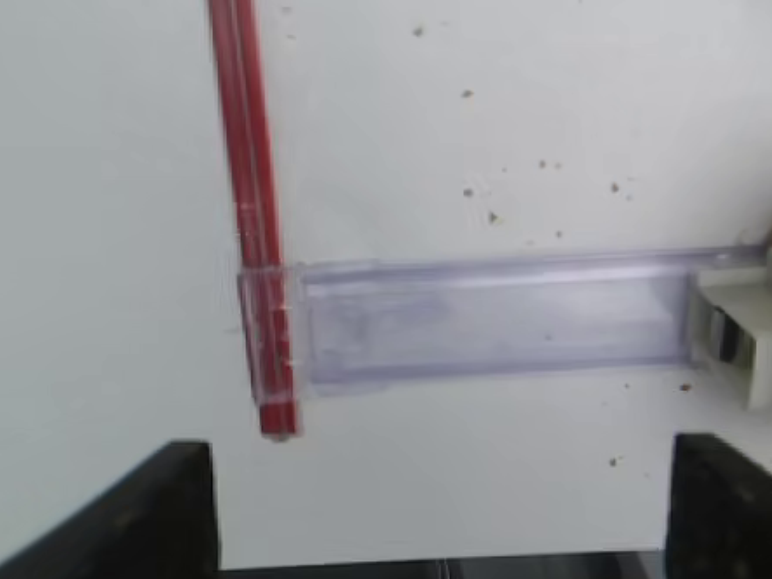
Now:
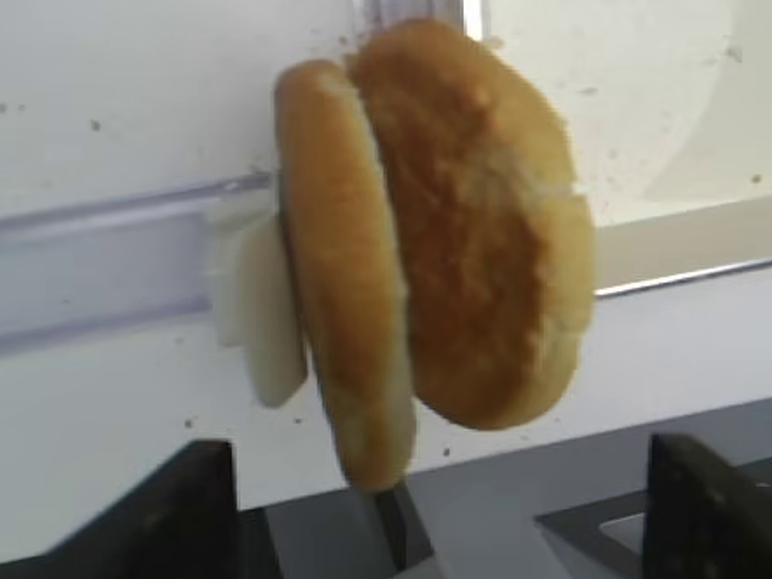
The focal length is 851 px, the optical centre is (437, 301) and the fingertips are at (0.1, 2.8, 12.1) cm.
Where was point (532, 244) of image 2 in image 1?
out of view
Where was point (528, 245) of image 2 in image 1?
out of view
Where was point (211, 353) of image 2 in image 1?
[653, 402]
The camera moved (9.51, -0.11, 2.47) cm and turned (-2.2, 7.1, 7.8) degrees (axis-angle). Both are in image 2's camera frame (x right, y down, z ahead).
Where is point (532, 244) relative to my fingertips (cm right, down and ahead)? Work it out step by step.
Same point in image 1: out of view, so can't triangulate
Depth by eye ≈ 15.0 cm
Right of the camera = (x - centre x) × depth / focal length = (532 - 437) × 15.0 / 851 = 1.7 cm
Down from the camera = (y - centre y) × depth / focal length = (244 - 301) × 15.0 / 851 = -1.0 cm
From the fingertips = (right, down, depth) - fingertips = (1.7, -1.0, 15.0) - (0.1, 2.8, 12.1) = (1.6, -3.8, 2.9) cm
Would closing now pinch that exact spot? no
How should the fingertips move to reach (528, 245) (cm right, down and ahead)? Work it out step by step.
Same point in image 1: out of view, so can't triangulate
Depth by eye ≈ 15.1 cm
Right of the camera = (x - centre x) × depth / focal length = (528 - 437) × 15.1 / 851 = 1.6 cm
Down from the camera = (y - centre y) × depth / focal length = (245 - 301) × 15.1 / 851 = -1.0 cm
From the fingertips = (right, down, depth) - fingertips = (1.6, -1.0, 15.1) - (0.1, 2.8, 12.1) = (1.5, -3.8, 3.0) cm
Would closing now pinch that exact spot? no
